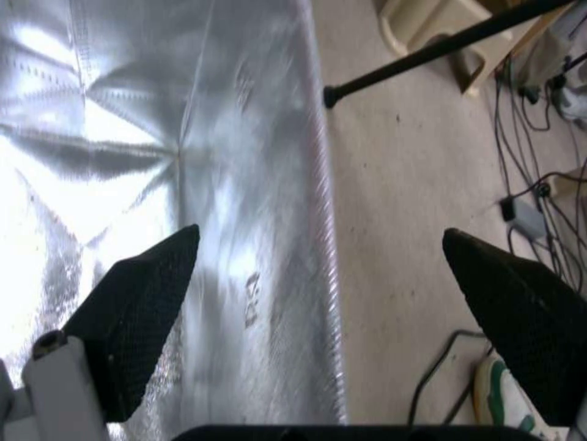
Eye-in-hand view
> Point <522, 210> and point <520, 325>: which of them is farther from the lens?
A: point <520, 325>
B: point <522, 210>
B
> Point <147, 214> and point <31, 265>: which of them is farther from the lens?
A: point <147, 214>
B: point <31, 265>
A
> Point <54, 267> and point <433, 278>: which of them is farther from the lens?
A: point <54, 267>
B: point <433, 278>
B
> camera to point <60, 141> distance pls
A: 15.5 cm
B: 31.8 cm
B
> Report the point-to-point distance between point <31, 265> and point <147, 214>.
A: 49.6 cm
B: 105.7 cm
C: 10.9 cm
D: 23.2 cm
C
